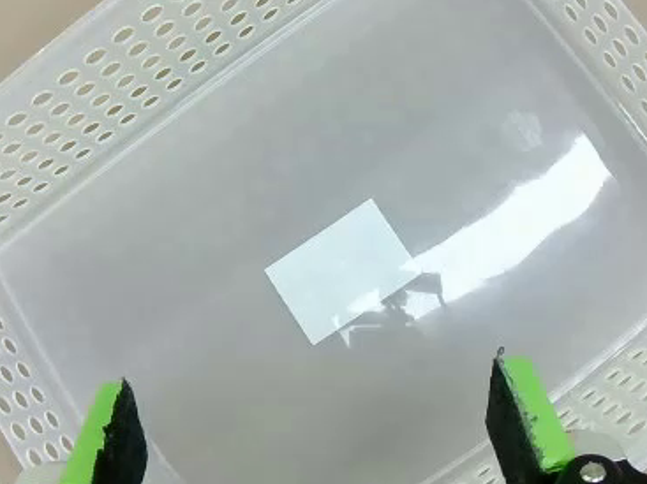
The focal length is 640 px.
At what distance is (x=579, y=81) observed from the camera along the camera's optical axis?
238mm

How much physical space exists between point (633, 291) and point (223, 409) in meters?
0.17

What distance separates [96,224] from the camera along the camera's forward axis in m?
0.26

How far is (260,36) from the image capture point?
24.8cm

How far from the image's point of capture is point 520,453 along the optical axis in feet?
0.36

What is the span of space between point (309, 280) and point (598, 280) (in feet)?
0.37

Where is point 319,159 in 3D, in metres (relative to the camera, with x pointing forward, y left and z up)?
(0.247, 0.001, 0.032)

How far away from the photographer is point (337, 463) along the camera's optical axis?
0.24 metres

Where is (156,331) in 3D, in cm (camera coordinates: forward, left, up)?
(25.0, 6.7, -3.7)

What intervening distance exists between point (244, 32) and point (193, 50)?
0.02m

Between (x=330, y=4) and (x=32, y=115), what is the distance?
12.7cm

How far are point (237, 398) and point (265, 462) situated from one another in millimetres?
28

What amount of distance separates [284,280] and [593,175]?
12.8 cm

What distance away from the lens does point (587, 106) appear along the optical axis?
9.34 inches

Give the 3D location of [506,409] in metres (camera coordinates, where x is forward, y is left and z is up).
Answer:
(0.123, -0.037, -0.034)

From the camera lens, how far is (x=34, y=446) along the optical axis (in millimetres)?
220

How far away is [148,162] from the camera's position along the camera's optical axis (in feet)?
0.84

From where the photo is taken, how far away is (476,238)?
9.43 inches
